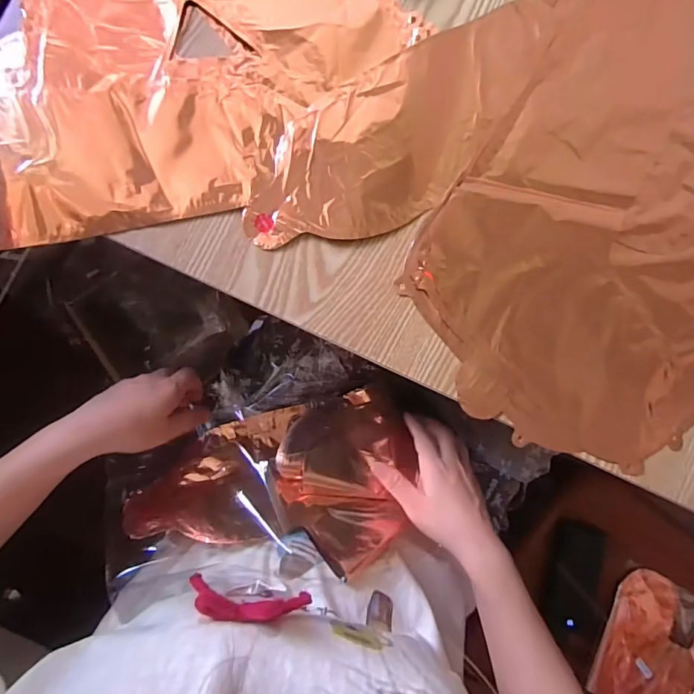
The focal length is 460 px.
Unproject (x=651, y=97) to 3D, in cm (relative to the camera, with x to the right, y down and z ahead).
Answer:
(26.0, -21.3, 38.9)

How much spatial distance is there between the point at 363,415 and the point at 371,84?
0.310m

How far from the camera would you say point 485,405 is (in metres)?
0.365

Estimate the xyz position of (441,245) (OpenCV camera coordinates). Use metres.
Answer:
(0.076, -0.081, 0.365)

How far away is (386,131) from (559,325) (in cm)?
20.9

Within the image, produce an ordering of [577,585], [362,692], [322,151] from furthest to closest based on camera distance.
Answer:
[577,585] > [322,151] > [362,692]

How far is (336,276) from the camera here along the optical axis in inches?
14.18

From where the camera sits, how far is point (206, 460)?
453 millimetres

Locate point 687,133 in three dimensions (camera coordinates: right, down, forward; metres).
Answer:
(0.291, -0.182, 0.389)

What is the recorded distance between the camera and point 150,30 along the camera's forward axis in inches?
14.11

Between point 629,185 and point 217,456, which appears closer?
point 629,185

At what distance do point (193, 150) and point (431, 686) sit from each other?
0.398 m

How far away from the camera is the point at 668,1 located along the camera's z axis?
39.1cm

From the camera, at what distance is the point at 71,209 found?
0.345 meters

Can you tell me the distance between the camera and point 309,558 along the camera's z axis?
379 mm

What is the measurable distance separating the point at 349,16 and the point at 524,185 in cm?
19.7

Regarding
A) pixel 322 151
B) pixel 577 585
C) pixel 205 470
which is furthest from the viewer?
pixel 577 585

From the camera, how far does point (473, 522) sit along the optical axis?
0.395 metres

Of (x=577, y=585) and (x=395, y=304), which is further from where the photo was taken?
(x=577, y=585)

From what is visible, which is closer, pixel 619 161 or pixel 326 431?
pixel 619 161

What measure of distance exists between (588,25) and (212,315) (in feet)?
2.488

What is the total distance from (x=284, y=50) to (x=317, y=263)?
0.172 meters

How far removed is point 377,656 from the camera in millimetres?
263
